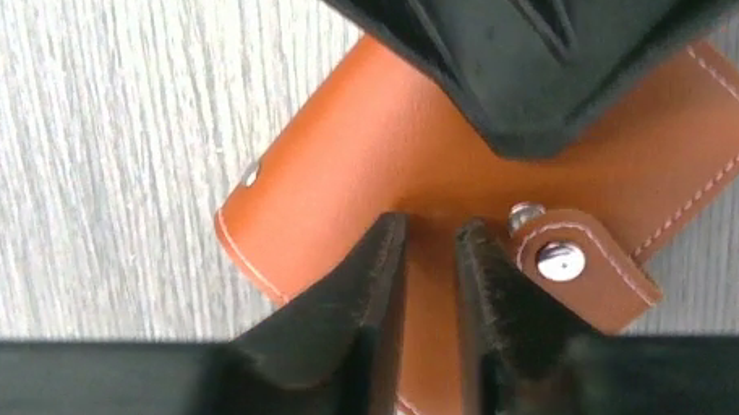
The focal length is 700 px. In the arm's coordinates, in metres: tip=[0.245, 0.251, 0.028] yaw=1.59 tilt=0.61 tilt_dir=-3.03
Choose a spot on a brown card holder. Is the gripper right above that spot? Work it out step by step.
Brown card holder: pixel (380, 151)
Spot straight below the gripper: (426, 230)
Error right in the image ≈ -0.010 m
Error up in the image ≈ 0.017 m
Image right, in the arm's axes = (cos(yaw), sin(yaw)) = (cos(1.59), sin(1.59)) = (-0.019, 1.000)
Image up, in the arm's axes = (-sin(yaw), cos(yaw)) = (-1.000, -0.019)
Move = error right × image right + error up × image up = -0.010 × (-0.019, 1.000) + 0.017 × (-1.000, -0.019) = (-0.017, -0.010) m
New position = tip + move = (0.245, 0.251) + (-0.017, -0.010) = (0.228, 0.241) m
Distance to move = √((-0.017)² + (-0.010)²) = 0.01972 m
Lined up (within 0.02 m)? 0.01972 < 0.02, so yes
